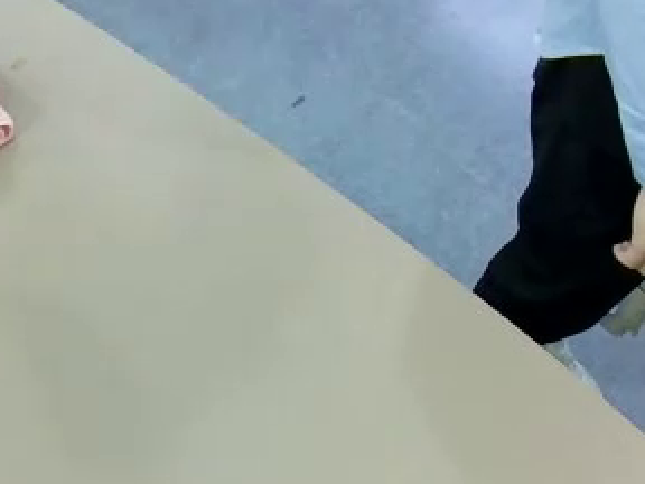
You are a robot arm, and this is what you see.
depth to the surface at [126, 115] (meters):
0.855
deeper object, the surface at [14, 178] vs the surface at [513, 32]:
surface at [513, 32]
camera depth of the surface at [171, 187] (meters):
0.794
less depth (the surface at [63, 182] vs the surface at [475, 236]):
surface at [63, 182]
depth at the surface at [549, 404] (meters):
0.662
